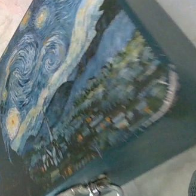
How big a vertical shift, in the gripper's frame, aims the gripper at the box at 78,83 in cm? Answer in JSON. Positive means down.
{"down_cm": -2.5}
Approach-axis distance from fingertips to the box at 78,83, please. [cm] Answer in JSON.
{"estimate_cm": 4.2}
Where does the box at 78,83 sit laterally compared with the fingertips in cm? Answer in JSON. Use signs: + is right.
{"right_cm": 0.3}
